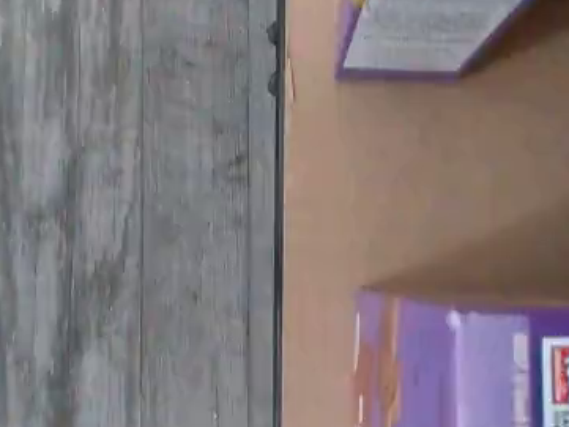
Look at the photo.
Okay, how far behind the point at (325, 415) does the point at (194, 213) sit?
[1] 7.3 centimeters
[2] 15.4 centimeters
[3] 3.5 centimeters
[1]
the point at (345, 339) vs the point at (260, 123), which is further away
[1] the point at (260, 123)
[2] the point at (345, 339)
[1]
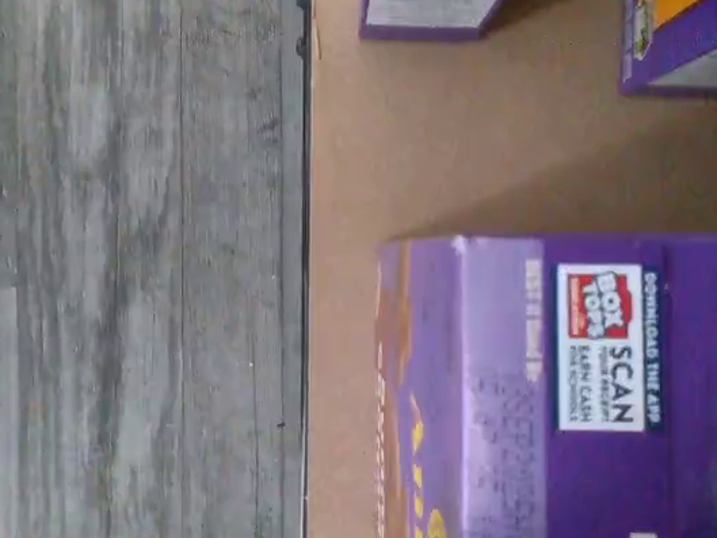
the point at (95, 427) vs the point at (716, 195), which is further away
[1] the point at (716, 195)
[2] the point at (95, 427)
[2]
